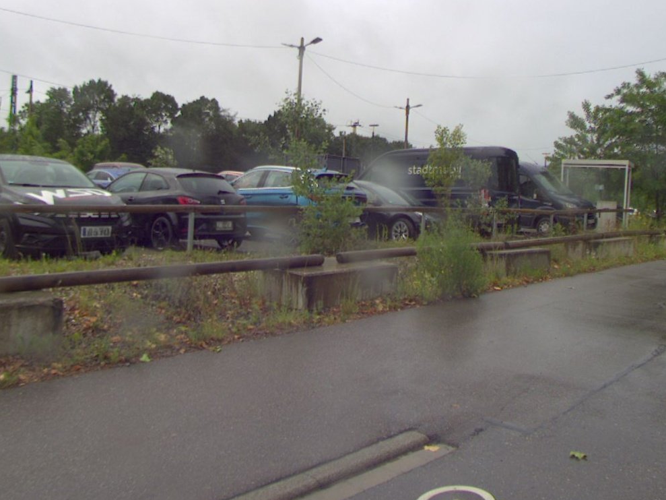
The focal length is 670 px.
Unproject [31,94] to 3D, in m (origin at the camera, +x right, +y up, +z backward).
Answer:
(-19.40, 9.58, -41.23)

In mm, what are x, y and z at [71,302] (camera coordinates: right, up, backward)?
(-2425, -470, -6095)

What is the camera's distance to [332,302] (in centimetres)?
739

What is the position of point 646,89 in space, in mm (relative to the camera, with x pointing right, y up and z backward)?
(13068, 6490, -28490)

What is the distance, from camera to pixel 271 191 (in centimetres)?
1364

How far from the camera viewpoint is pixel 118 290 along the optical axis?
22.2 feet

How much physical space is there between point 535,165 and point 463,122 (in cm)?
941

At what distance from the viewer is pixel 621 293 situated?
910 cm

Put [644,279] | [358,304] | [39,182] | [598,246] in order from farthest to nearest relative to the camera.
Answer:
[598,246], [644,279], [39,182], [358,304]

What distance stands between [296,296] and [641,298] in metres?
4.66

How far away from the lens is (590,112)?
27.8 metres

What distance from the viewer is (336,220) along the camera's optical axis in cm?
1129

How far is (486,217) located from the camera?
14.4 metres

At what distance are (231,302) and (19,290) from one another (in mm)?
2456

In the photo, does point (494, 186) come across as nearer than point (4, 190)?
No

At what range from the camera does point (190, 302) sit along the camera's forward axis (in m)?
6.35

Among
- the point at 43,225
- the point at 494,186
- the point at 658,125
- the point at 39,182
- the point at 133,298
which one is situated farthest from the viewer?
the point at 658,125

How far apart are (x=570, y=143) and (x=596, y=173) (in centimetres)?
241

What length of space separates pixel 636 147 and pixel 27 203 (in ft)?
79.7

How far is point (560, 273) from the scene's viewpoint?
10.8 m

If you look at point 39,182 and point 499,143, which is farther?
point 499,143

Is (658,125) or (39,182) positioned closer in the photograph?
(39,182)

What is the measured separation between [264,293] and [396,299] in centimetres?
156
